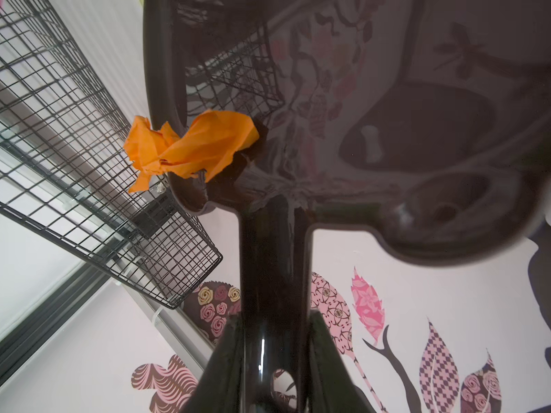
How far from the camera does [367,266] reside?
1.094 feet

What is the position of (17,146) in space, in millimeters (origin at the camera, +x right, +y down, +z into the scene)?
(-257, -56, 221)

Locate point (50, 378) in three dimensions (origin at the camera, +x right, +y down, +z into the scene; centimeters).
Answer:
(-29.2, 20.8, 30.0)

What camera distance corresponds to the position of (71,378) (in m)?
0.30

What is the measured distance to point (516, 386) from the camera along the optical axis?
0.25 metres

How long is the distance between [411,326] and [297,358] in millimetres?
288

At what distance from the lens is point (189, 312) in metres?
0.33

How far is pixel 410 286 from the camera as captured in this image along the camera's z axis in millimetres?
313

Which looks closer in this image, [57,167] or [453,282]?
[57,167]

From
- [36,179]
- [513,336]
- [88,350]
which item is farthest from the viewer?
[88,350]

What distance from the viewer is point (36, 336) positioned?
0.31 m

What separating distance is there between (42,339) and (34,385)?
4.9 centimetres

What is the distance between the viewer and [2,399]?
29.3 cm

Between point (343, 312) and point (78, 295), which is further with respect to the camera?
point (78, 295)

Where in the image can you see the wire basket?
(44, 125)

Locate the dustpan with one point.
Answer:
(402,107)

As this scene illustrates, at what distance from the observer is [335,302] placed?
1.027 feet

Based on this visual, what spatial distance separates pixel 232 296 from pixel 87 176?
0.24 meters

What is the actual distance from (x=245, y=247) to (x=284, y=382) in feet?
0.12
